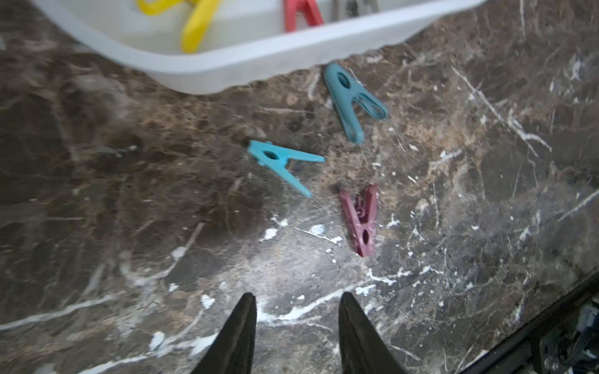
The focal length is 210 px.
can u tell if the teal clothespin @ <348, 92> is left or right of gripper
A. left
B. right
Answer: B
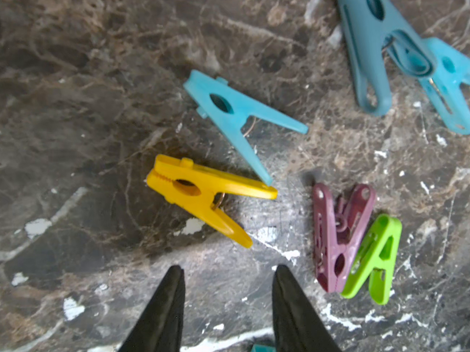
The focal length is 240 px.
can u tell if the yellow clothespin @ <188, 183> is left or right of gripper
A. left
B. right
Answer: A
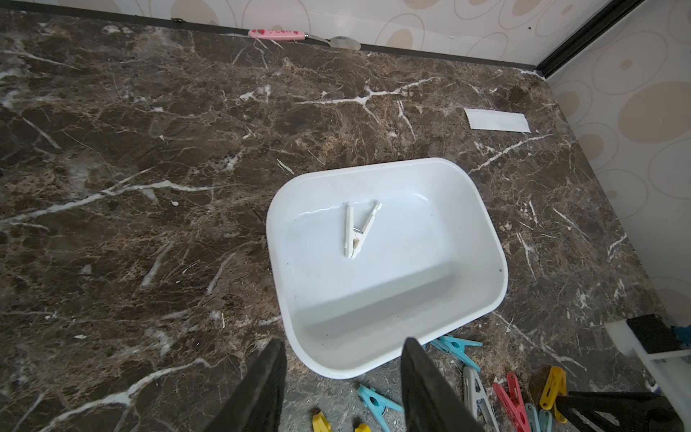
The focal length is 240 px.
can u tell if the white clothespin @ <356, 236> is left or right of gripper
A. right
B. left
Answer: A
